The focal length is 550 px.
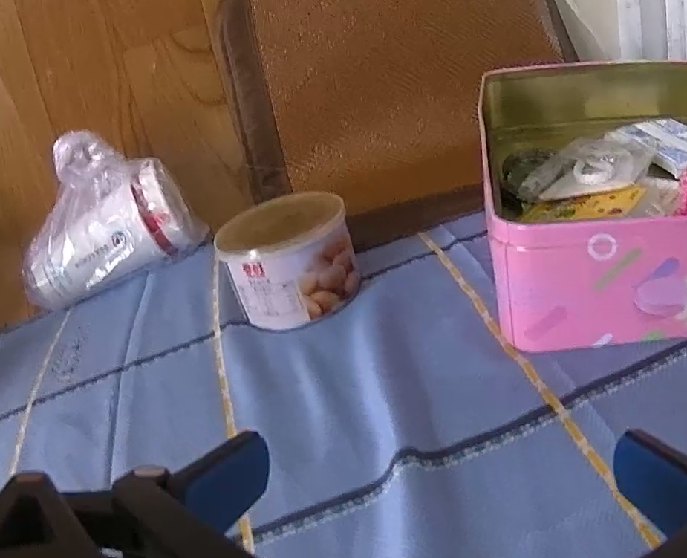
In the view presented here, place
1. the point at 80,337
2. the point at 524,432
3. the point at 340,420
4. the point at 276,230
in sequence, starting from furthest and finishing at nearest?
1. the point at 80,337
2. the point at 276,230
3. the point at 340,420
4. the point at 524,432

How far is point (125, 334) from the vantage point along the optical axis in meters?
0.37

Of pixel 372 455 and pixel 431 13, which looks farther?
pixel 431 13

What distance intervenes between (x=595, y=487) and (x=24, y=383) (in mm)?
374

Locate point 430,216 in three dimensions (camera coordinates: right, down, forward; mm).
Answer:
(60, -44, 384)

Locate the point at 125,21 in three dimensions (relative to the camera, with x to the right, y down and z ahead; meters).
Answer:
(-0.209, -0.232, 0.441)

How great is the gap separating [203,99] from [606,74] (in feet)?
1.21

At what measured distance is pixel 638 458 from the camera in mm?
106

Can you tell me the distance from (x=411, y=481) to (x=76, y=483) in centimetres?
17.5

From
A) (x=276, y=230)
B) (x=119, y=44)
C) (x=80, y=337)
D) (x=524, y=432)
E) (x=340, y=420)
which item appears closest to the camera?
(x=524, y=432)

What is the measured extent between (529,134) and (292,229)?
0.26m

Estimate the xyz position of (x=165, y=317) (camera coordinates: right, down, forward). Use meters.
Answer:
(-0.125, 0.025, 0.372)

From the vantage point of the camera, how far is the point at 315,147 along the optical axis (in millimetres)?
495

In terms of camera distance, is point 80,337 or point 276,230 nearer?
point 276,230

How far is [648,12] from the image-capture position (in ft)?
1.77

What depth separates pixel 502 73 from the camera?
43.9cm

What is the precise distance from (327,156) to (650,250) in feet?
1.12

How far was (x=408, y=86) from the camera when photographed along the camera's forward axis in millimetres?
493

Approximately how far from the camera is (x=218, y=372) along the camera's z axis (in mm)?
299

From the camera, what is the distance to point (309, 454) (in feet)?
0.75

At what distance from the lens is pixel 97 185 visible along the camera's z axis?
423 mm

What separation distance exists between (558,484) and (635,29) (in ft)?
1.97
